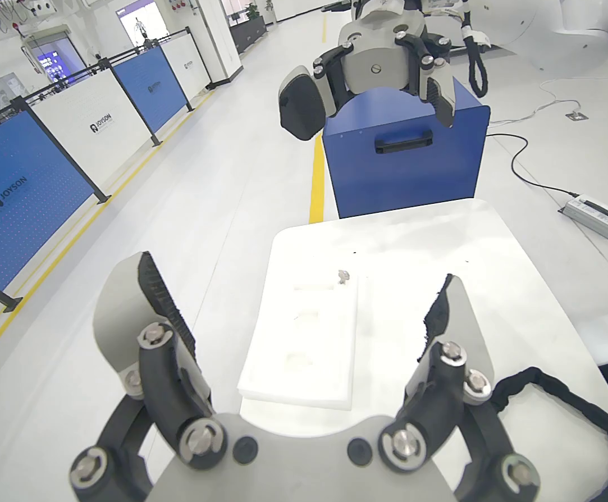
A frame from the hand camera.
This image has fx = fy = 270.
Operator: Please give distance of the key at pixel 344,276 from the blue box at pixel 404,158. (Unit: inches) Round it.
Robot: 15 inches.
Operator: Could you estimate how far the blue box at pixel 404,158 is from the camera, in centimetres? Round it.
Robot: 72 centimetres.
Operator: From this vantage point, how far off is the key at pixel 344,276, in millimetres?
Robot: 596 millimetres.
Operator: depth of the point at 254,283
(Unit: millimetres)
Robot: 1558 millimetres.
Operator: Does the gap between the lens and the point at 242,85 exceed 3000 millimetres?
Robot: Yes.
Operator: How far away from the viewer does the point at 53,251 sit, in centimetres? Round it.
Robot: 250 centimetres.
